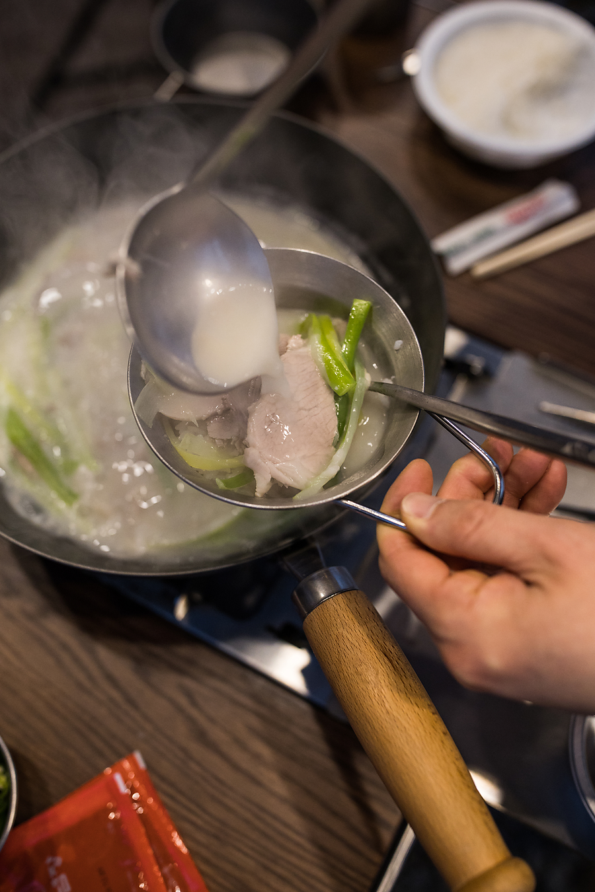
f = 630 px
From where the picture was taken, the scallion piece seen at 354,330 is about 25.9 cm away.
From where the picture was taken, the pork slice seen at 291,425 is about 24.8 cm away.
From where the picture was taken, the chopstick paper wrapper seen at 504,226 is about 38.1 cm away.
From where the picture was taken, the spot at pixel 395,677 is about 19.9 cm away.
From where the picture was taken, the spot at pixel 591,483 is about 31.2 cm away.
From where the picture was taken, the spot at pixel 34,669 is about 29.1 cm away.
